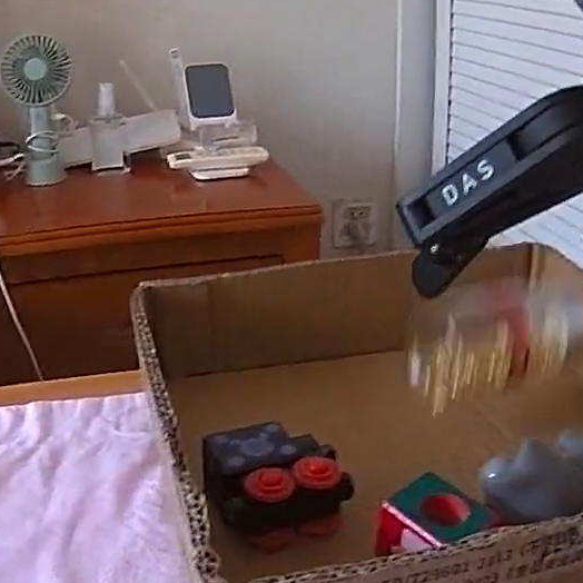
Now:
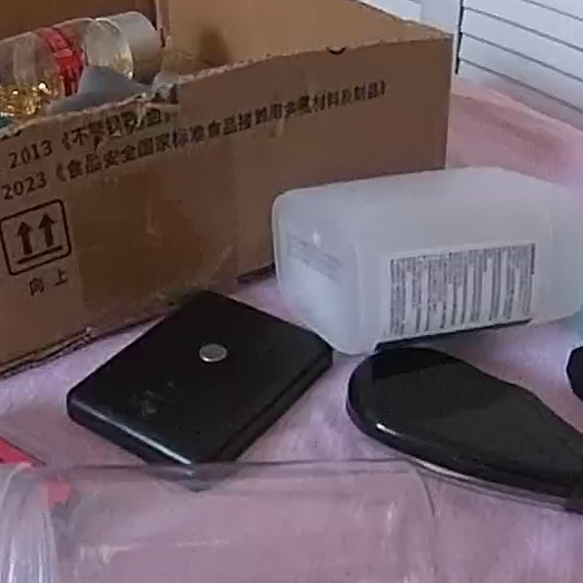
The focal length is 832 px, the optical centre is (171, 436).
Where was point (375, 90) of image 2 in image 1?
out of view
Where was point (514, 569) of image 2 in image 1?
out of view
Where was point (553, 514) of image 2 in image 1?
out of view
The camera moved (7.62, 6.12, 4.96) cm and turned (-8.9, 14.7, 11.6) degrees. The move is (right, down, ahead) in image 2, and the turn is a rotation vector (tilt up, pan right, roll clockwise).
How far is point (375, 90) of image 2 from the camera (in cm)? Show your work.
Same point in image 1: out of view, so can't triangulate
Depth ≈ 25.6 cm
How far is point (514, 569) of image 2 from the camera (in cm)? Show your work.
Same point in image 1: out of view, so can't triangulate
Depth ≈ 18.9 cm
